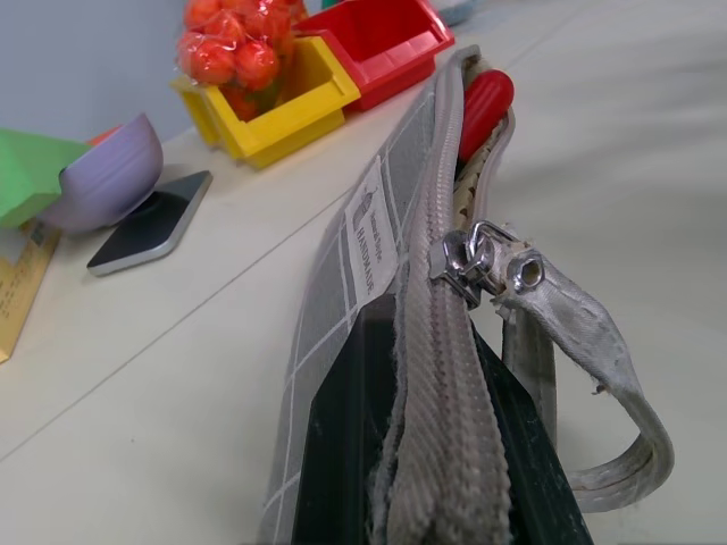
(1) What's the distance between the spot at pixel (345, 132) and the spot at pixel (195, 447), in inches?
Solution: 12.3in
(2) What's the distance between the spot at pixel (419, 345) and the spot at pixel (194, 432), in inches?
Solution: 5.8in
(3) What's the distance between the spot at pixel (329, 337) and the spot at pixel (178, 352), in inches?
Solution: 4.9in
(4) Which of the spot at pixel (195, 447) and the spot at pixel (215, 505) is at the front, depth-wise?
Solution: the spot at pixel (215, 505)
